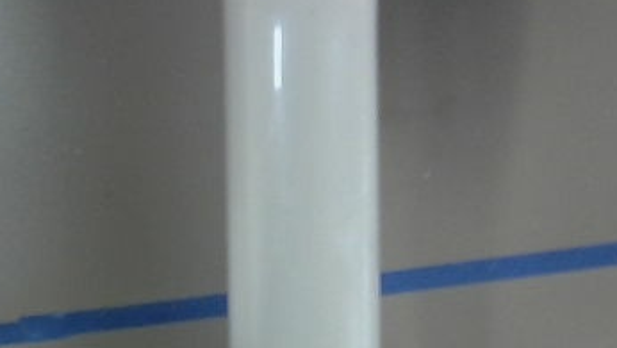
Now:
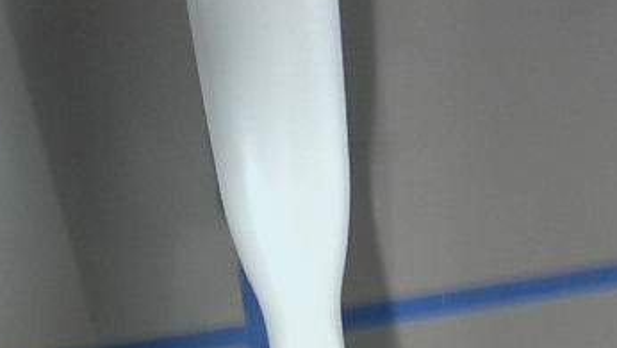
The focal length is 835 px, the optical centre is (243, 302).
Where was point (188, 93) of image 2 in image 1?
hidden
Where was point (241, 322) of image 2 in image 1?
hidden
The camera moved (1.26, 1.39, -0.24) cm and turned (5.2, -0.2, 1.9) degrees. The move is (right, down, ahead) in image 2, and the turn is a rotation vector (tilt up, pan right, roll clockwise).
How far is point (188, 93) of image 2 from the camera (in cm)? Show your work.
Match in image 1: hidden, so can't triangulate
Depth by eye ≈ 26.3 cm
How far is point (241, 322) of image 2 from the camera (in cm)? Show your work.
Match in image 1: hidden, so can't triangulate
Depth by eye ≈ 30.3 cm
